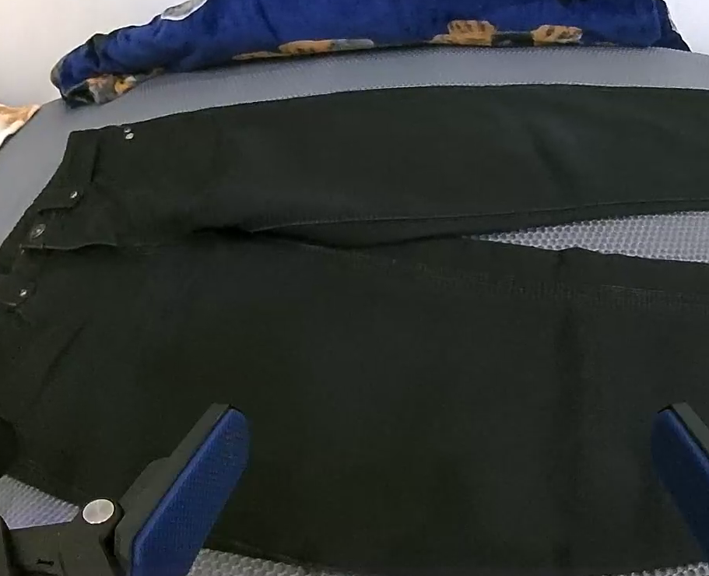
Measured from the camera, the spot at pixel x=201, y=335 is 11 in away.
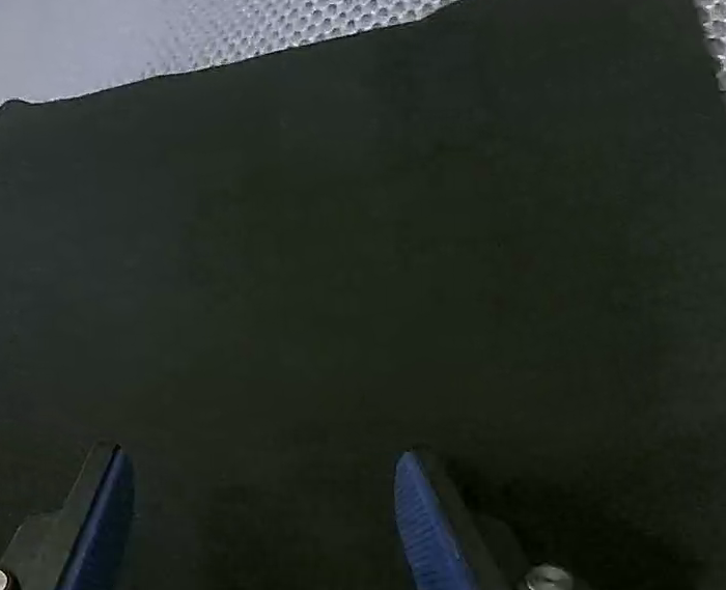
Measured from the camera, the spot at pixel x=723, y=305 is 5 in away.
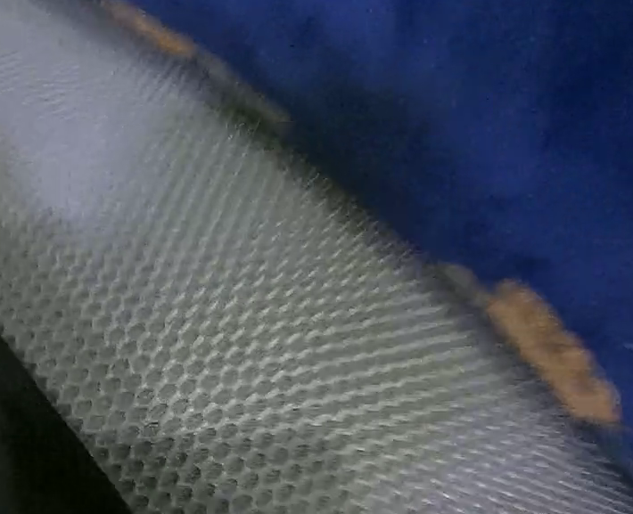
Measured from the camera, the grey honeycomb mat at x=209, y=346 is 6 in away.
